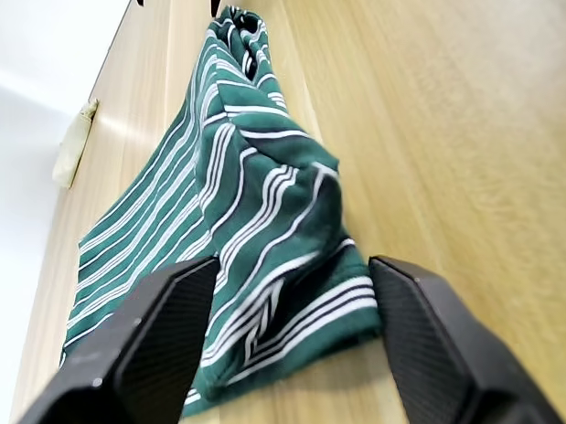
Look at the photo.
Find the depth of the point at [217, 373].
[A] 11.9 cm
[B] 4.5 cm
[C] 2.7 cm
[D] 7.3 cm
A
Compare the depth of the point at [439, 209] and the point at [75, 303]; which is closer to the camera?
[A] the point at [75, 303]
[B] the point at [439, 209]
B
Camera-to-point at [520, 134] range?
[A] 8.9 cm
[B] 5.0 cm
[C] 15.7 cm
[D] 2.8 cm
A
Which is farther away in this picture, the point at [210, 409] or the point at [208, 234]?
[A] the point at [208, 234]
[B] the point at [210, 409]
A
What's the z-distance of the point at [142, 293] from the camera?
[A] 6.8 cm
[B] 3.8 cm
A
